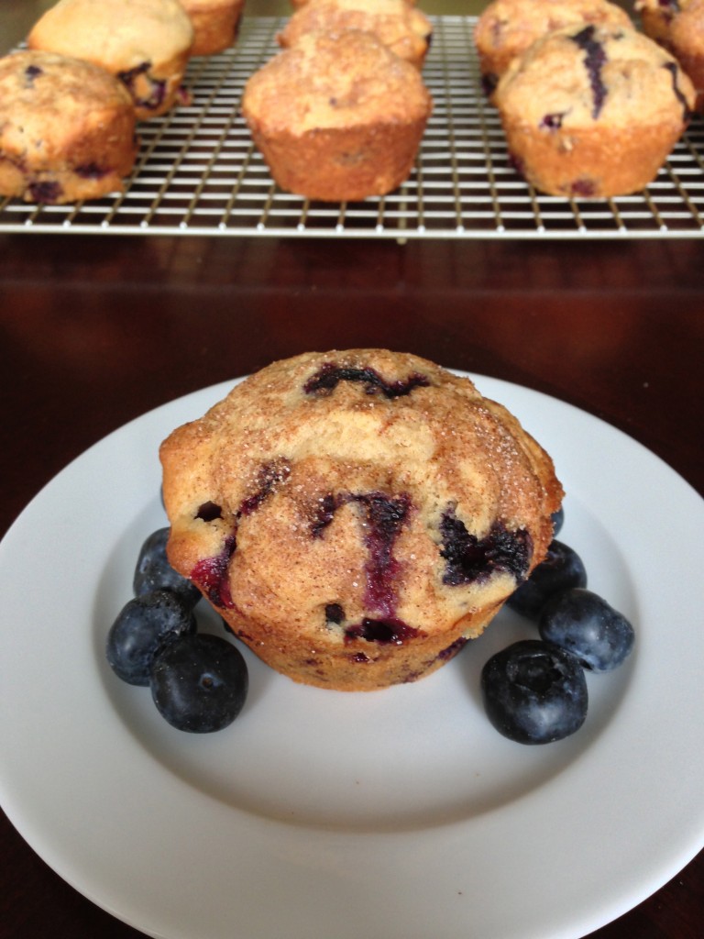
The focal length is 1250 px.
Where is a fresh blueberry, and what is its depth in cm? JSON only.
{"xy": [534, 692], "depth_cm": 19.7}
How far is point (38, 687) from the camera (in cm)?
19.6
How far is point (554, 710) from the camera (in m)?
0.20
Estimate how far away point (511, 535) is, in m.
0.20
